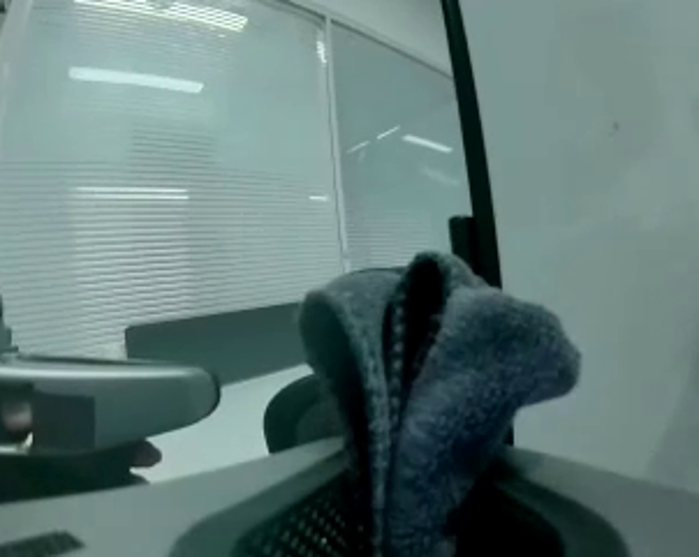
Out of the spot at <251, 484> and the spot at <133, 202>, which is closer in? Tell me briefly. The spot at <251, 484> is closer.
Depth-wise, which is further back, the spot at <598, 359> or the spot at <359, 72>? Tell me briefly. the spot at <359, 72>
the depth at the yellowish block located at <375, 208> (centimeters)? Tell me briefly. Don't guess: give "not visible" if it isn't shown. not visible
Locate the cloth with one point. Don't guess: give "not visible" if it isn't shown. <427, 417>
